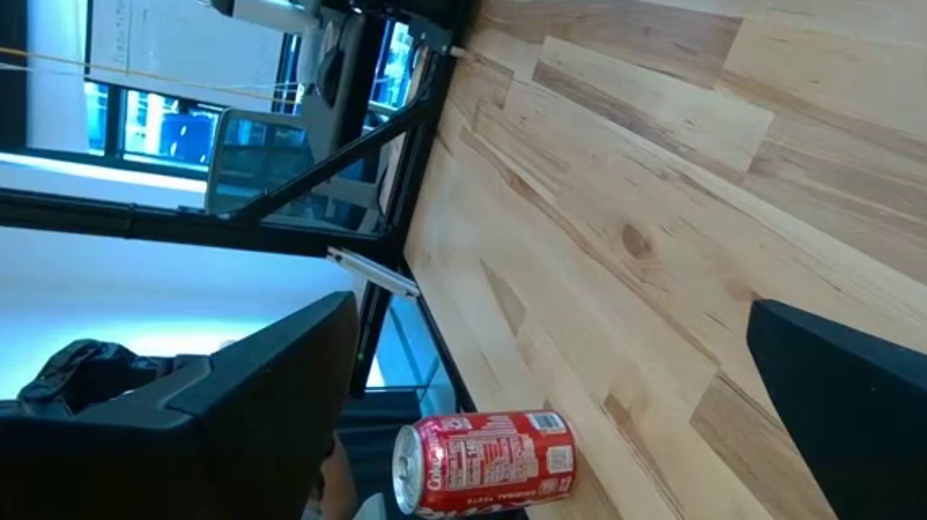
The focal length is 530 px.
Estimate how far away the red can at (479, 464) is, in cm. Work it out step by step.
Physical span ≈ 12.9 cm
Edges: (395, 468), (575, 460)
Apparent span = √((575 − 395)² + (468 − 460)²) = 180 px
Depth = focal length × physical span / apparent span = 530 × 12.9 / 180 = 38.0 cm
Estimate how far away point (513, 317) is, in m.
0.500
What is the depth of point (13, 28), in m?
2.428
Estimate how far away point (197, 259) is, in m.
3.142
